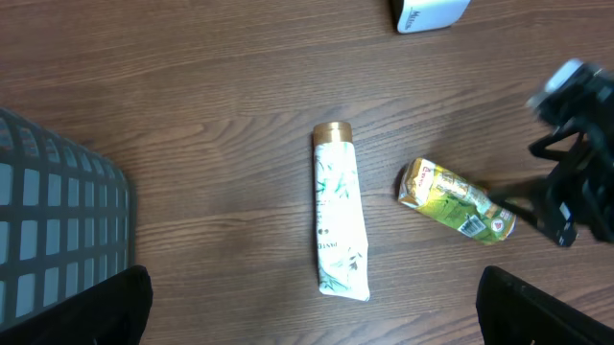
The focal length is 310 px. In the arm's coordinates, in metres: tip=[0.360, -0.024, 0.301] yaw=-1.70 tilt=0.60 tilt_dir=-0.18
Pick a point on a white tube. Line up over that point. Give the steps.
White tube: at (340, 221)
Going straight down, the gripper lands at: (299, 234)
Gap right in the image ≈ 0.045 m
Gap up in the image ≈ 0.017 m
Image right, in the arm's axes = (cos(yaw), sin(yaw)) = (cos(-1.70), sin(-1.70)) = (-0.129, -0.992)
Image up, in the arm's axes = (-sin(yaw), cos(yaw)) = (0.992, -0.129)
Move = gap right * image right + gap up * image up = 0.045 * (-0.129, -0.992) + 0.017 * (0.992, -0.129) = (0.011, -0.047) m
New position = tip + move = (0.360, -0.024) + (0.011, -0.047) = (0.371, -0.071) m
Length of the move = sqrt(0.011^2 + (-0.047)^2) = 0.048 m
Already lined up (within 0.02 m)? 0.048 >= 0.02, so no
